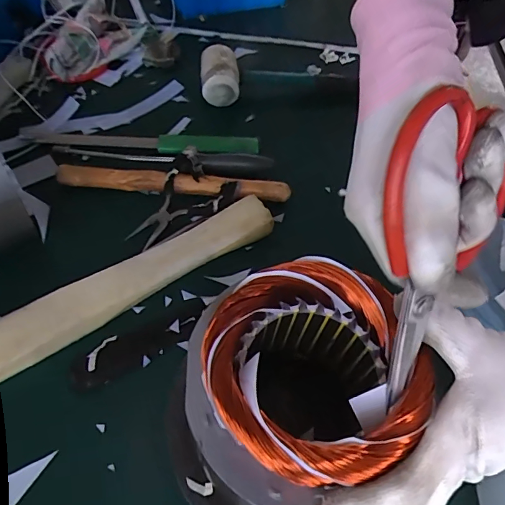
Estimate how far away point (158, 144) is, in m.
0.503
